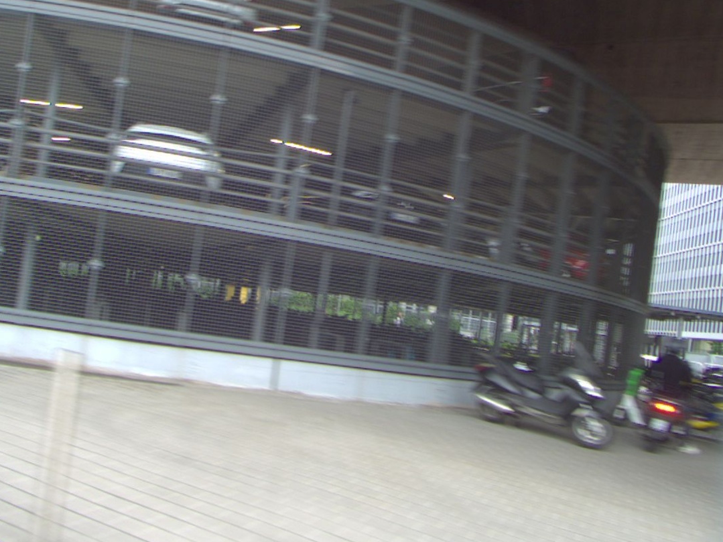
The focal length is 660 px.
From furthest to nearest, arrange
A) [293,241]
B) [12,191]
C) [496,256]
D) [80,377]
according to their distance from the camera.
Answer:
1. [496,256]
2. [293,241]
3. [12,191]
4. [80,377]

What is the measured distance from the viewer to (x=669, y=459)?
9.81 m

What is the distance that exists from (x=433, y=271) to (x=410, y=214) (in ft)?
6.39

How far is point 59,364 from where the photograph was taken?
899 cm

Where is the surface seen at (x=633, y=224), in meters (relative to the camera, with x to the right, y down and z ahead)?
(5.87, -0.99, 15.60)

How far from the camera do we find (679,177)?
25.4 meters

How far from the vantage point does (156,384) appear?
9.18m

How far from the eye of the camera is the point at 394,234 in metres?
11.8

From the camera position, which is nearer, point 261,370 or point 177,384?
point 177,384

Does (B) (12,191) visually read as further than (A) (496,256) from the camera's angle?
No

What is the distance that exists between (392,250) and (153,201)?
12.7 feet

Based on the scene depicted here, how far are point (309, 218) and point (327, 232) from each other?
40 cm

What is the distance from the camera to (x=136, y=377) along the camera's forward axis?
922 cm

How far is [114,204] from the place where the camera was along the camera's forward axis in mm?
9200

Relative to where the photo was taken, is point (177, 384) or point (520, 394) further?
point (520, 394)

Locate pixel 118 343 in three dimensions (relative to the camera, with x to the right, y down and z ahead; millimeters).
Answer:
(-3514, 1011, 9185)

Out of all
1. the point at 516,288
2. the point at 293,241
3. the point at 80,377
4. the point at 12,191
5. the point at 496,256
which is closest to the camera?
the point at 80,377

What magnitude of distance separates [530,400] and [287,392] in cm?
354

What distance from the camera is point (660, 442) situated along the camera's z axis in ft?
33.8

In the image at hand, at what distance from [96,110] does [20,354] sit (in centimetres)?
764

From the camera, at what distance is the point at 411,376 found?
11.0 metres

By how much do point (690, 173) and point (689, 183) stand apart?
1.32 metres

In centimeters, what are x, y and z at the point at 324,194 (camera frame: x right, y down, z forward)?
(-62, -117, 1056)
